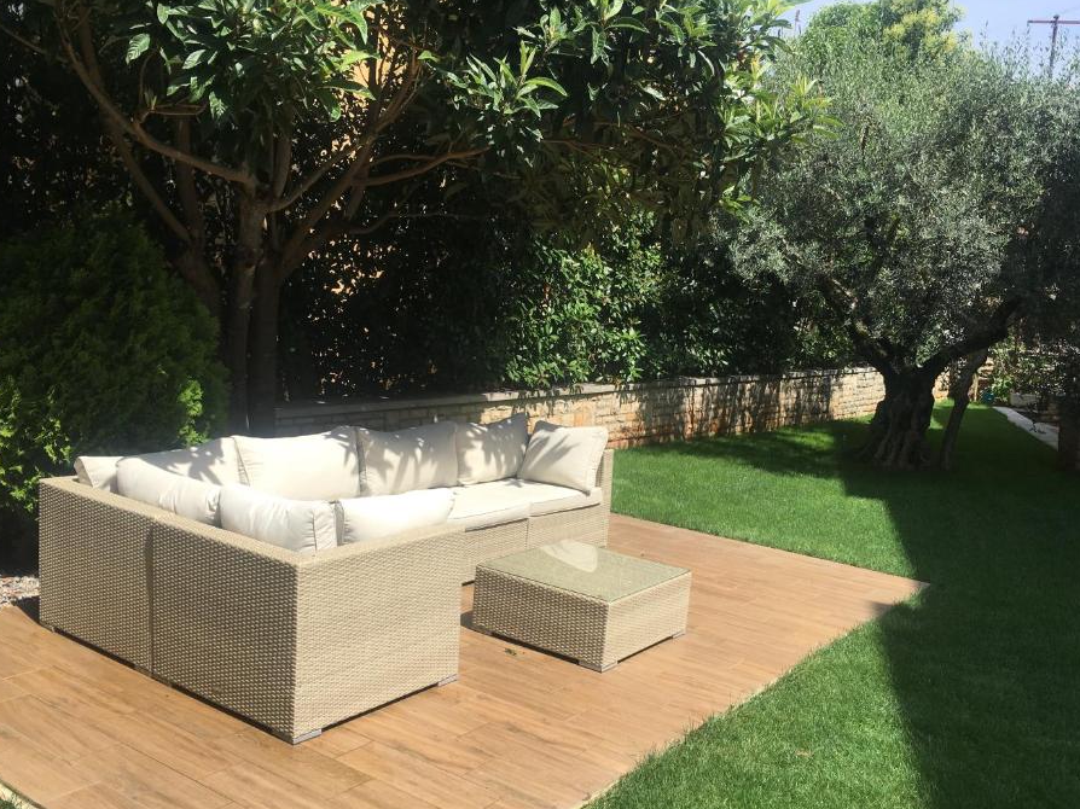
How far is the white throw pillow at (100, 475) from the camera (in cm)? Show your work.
Edge pixels: (75, 459), (121, 459)
Actual span ≈ 22.8 cm
Apparent span = 121 − 75 = 46 px
Focal length ≈ 1030 px
Distance = focal length × actual span / apparent span = 1030 × 22.8 / 46 = 510.5 cm
